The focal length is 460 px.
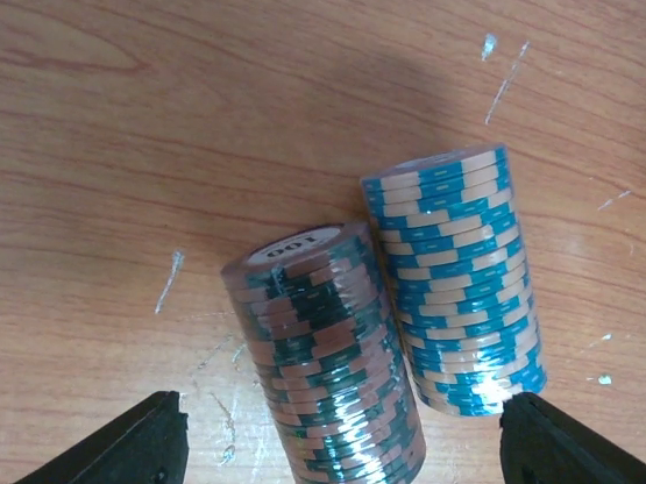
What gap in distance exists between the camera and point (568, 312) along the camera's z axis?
0.547 feet

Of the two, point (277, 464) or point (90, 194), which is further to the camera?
point (277, 464)

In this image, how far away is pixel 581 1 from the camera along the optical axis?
0.494 ft

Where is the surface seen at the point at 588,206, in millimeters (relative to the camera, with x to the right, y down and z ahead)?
(97, -13, 162)

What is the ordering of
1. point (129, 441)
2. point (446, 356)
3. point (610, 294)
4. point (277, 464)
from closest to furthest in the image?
point (129, 441) → point (446, 356) → point (277, 464) → point (610, 294)

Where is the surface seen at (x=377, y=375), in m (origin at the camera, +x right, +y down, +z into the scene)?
(0.013, 0.033, 0.110)

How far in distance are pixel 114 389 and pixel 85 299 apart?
0.092ft

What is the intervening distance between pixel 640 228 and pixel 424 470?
0.404 ft

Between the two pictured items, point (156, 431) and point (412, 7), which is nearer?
point (156, 431)

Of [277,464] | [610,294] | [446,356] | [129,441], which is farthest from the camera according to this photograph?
[610,294]

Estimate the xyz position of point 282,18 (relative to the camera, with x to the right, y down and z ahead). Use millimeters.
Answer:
(-11, -63, 130)

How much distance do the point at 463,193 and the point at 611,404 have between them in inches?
5.34

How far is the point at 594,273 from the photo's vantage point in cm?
16.7

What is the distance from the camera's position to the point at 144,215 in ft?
0.422

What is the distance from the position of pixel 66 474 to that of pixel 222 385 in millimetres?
82

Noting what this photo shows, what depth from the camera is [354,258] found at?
0.106m

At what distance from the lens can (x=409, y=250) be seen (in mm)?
115

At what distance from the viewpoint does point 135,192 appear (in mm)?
127

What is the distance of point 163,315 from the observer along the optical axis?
0.134m

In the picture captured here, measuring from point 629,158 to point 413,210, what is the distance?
0.354 feet

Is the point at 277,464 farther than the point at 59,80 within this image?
Yes

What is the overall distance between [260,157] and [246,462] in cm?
9.7

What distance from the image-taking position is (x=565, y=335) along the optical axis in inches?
6.61
